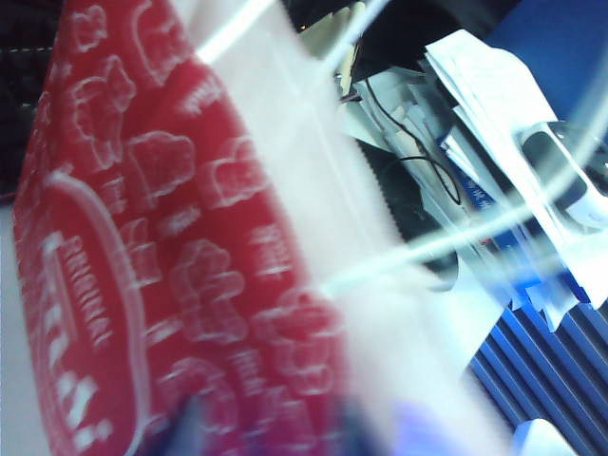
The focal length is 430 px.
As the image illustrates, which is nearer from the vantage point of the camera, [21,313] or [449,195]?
[21,313]

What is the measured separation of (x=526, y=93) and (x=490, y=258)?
323mm

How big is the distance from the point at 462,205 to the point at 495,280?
116mm

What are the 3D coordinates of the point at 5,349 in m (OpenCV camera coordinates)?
(-0.196, 0.077, 0.276)

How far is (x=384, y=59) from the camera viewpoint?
2.425 feet

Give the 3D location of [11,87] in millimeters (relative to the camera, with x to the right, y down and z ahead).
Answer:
(-222, -104, 319)

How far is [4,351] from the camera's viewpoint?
10.84 inches

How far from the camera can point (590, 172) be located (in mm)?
605

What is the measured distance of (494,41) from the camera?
81.8 cm

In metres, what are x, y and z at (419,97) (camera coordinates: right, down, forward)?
(0.176, -0.216, 0.707)

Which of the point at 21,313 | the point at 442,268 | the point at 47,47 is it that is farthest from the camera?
the point at 442,268

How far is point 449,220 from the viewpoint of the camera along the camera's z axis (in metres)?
0.611

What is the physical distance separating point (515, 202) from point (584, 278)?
0.135m

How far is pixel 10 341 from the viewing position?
0.280 meters

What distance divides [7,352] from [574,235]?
64.8 cm

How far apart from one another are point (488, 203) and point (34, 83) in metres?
0.567

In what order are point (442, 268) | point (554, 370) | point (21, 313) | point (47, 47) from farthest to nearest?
point (554, 370)
point (442, 268)
point (47, 47)
point (21, 313)

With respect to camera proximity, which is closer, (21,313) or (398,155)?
(21,313)

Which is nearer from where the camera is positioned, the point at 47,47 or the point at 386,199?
the point at 47,47

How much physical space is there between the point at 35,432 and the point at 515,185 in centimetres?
59.0

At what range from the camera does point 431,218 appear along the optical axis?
59.1cm

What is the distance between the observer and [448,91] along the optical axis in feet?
2.055

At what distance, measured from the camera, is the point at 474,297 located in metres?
0.563
